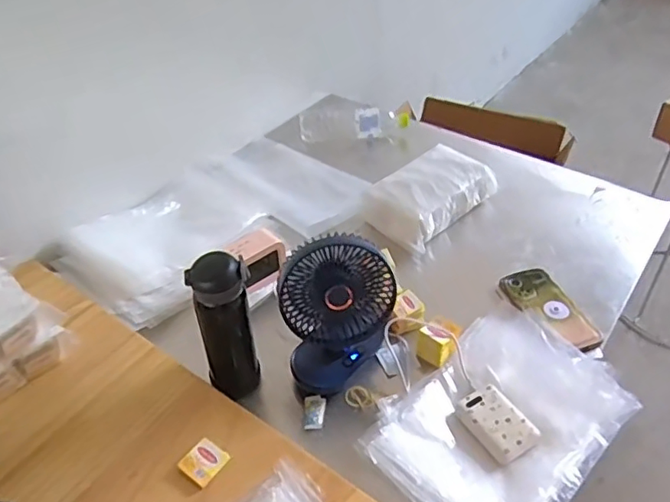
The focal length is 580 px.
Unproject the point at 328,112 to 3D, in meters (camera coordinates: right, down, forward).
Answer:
(-0.013, -0.299, 1.259)

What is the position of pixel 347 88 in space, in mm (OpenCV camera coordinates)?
(31, -419, 1496)

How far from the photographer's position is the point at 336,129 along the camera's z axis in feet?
4.146

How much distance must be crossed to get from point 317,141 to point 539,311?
0.610 meters

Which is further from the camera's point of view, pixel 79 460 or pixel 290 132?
pixel 290 132

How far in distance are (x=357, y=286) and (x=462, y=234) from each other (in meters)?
0.367

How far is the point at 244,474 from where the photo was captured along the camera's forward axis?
25.33 inches

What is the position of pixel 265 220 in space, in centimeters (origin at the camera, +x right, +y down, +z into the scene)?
(-12.5, -5.5, 103.9)

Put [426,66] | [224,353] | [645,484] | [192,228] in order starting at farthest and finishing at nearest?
1. [426,66]
2. [645,484]
3. [192,228]
4. [224,353]

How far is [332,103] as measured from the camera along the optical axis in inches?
51.84

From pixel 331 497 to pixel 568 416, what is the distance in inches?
12.67

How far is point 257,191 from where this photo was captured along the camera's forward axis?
3.681 ft

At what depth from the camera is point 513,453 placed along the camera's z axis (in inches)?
27.12

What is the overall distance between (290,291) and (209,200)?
422mm

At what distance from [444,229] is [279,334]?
365mm

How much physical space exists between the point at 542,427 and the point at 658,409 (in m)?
0.671

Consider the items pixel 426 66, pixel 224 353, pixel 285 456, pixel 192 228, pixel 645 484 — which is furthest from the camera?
pixel 426 66

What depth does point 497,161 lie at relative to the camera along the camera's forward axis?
47.50 inches

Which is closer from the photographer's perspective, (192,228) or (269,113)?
(192,228)

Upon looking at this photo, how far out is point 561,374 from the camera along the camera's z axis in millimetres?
752

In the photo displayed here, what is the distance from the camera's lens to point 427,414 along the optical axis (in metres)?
0.743

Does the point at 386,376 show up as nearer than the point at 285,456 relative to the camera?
No

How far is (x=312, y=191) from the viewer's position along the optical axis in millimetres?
1121
